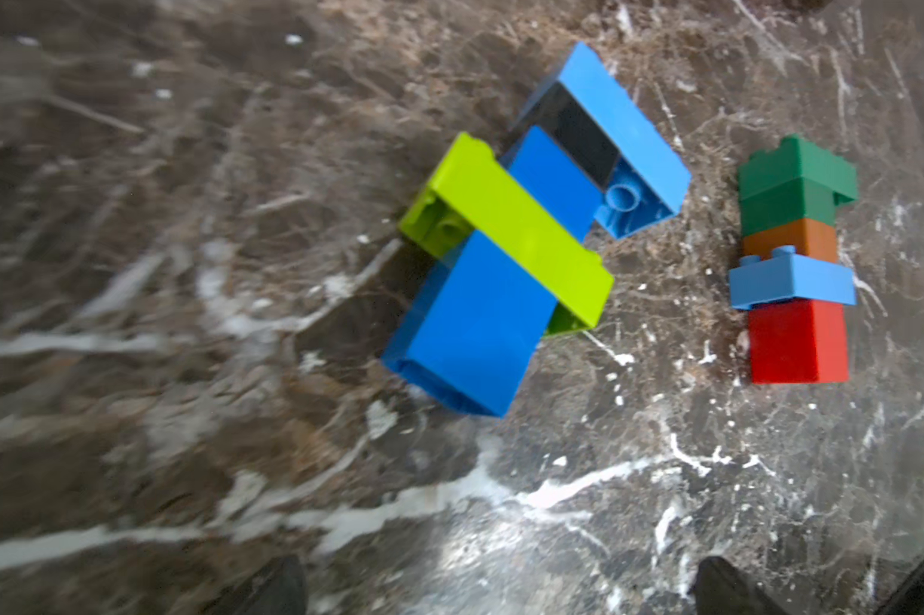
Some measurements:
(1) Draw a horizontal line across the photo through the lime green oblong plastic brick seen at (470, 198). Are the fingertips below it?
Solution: Yes.
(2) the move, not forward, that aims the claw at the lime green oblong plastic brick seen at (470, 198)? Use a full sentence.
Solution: The end effector points straight at the lime green oblong plastic brick seen at (470, 198) after shifting 0.3 inches left and 2.9 inches up.
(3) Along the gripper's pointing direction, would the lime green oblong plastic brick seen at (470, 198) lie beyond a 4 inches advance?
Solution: No.
